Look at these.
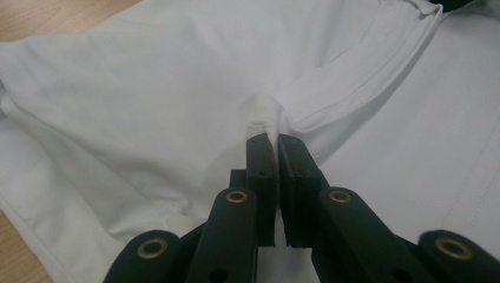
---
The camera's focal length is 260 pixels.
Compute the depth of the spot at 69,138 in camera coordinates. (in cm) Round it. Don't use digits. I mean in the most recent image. ten centimetres
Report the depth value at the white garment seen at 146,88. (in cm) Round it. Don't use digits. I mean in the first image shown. twelve centimetres
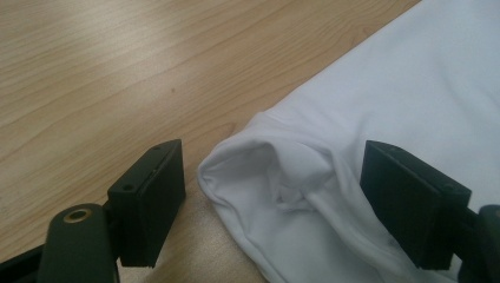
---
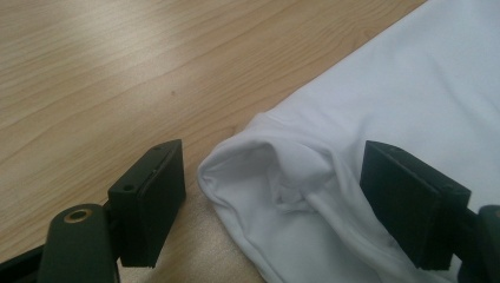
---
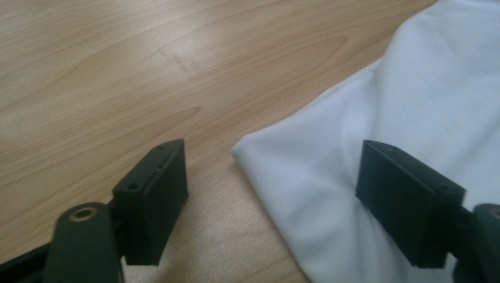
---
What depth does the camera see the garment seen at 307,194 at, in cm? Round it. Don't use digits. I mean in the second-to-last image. nine centimetres
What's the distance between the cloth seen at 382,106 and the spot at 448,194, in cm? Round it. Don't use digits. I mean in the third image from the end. six centimetres
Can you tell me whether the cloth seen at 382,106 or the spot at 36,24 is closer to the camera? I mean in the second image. the cloth seen at 382,106
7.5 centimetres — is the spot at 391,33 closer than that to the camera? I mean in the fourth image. nope
